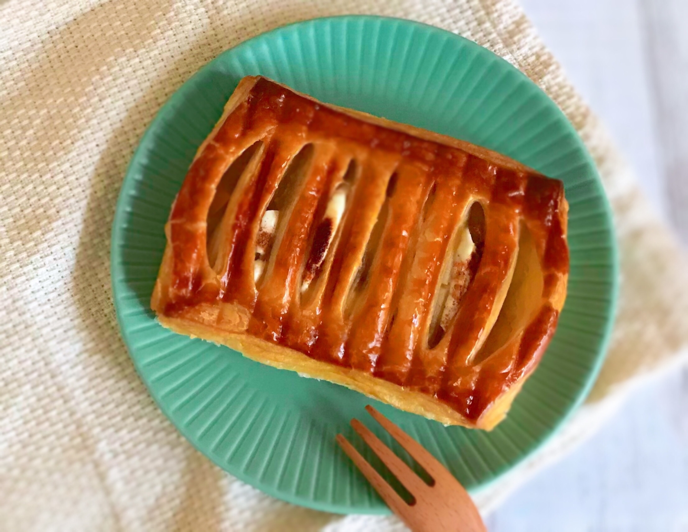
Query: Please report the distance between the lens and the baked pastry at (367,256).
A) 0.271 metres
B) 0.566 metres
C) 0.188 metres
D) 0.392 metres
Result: A)
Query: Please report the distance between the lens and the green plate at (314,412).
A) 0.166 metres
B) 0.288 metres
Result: B)
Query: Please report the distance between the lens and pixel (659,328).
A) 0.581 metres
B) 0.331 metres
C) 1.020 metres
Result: B)
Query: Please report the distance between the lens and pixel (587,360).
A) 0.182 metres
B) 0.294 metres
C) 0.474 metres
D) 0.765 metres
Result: B)
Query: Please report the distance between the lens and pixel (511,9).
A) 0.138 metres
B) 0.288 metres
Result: B)
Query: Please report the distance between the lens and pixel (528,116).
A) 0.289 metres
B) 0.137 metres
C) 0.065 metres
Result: A)
